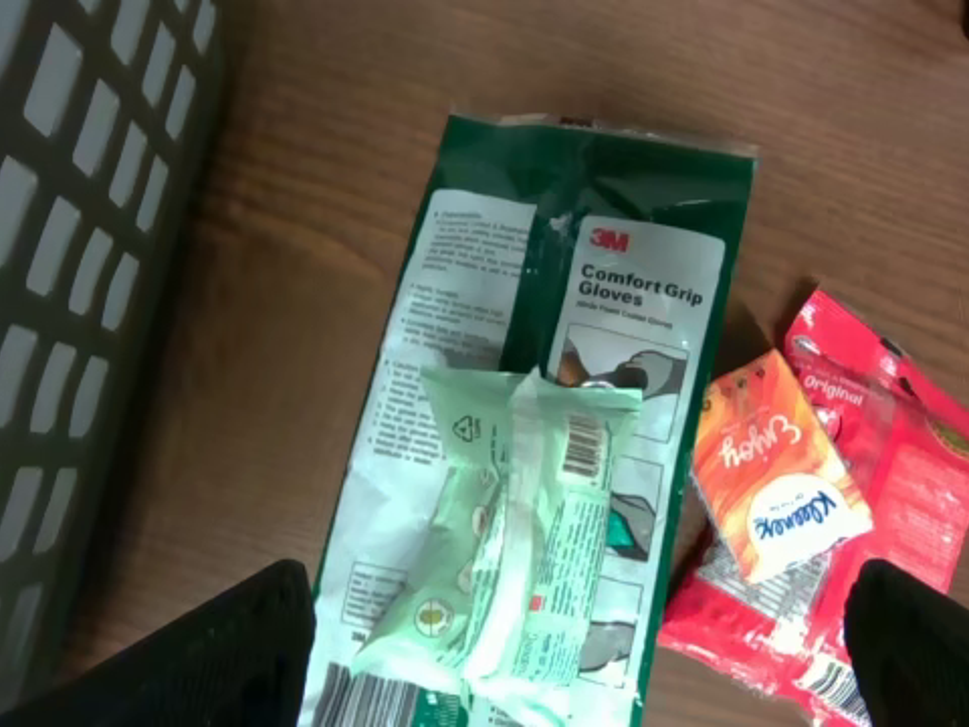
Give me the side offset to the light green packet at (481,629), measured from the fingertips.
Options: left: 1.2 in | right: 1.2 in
left: 1.2 in
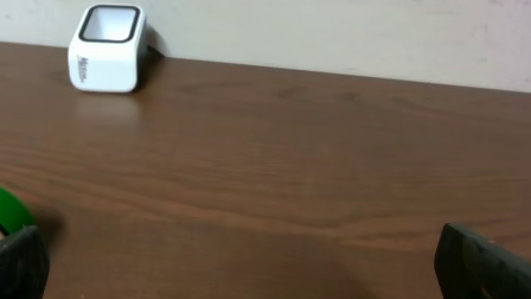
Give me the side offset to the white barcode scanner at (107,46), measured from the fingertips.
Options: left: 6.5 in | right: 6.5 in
left: 6.5 in
